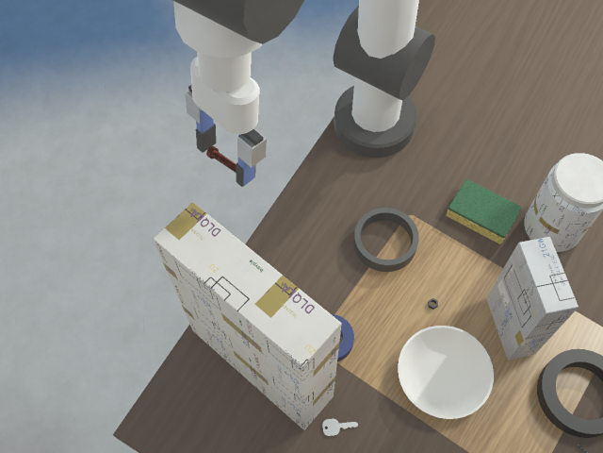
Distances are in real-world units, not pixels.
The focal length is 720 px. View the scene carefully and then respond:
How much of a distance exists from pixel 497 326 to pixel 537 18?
1.916 feet

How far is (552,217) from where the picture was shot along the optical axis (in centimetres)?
96.9

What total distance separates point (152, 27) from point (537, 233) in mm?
1417

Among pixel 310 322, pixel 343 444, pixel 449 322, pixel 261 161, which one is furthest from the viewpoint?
pixel 261 161

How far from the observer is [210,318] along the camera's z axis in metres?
0.829

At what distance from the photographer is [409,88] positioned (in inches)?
39.34

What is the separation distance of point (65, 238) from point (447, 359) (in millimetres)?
1113

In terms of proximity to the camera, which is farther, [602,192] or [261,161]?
[261,161]

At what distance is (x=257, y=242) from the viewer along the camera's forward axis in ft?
3.463

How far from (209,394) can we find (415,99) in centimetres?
57.4

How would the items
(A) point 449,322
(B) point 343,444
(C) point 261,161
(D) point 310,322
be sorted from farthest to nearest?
(C) point 261,161 > (A) point 449,322 > (B) point 343,444 > (D) point 310,322

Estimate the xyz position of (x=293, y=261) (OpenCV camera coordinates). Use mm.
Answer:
(-12, 51, 1040)

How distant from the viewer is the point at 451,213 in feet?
3.465

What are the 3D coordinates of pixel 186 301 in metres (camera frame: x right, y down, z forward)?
(-0.139, 0.090, 0.863)

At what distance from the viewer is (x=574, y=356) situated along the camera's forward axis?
0.946 metres

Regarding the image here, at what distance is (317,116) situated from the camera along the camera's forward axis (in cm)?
191.1

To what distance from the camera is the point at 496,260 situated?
1.037 m

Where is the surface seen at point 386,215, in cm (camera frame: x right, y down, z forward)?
(12.6, -1.6, 105.6)

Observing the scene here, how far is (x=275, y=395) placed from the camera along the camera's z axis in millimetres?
894

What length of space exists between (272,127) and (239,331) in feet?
3.914

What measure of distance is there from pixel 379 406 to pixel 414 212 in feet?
0.973

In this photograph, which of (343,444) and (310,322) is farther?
(343,444)
